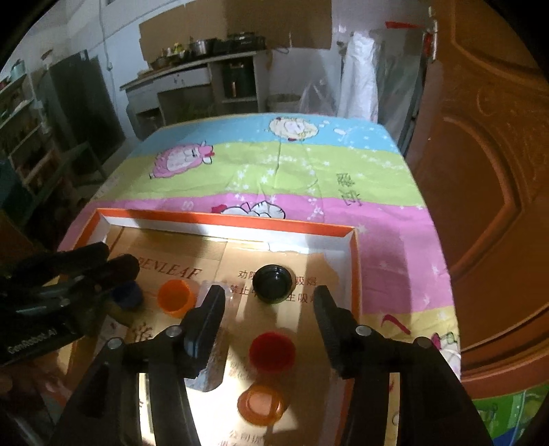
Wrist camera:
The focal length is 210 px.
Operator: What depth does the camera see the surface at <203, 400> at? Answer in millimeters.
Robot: The depth is 111mm.
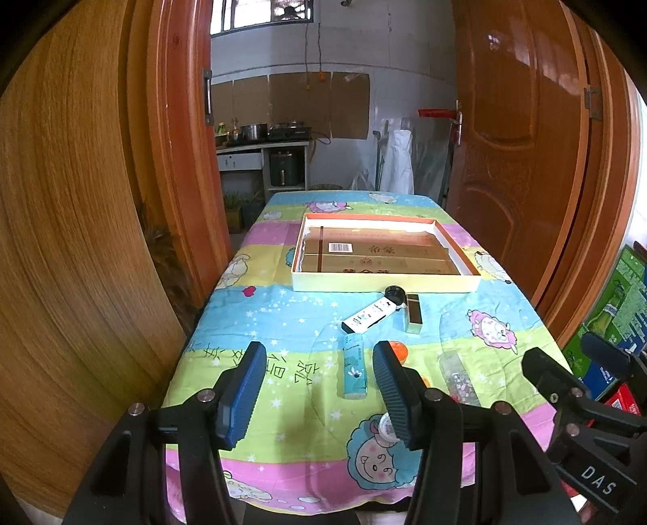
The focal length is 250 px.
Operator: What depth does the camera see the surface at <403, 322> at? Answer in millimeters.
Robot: The depth is 305mm.
